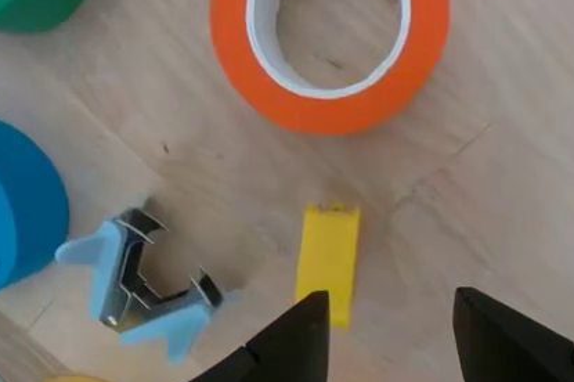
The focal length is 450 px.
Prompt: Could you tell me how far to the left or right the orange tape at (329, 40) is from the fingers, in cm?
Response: Looks like 1.6 cm left.

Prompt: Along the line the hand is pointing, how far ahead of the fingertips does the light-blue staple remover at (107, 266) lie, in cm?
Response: 3.5 cm.

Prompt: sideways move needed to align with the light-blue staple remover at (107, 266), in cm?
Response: It comes to 8.9 cm left.

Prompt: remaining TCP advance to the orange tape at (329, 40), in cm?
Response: 5.7 cm in the pointing direction.

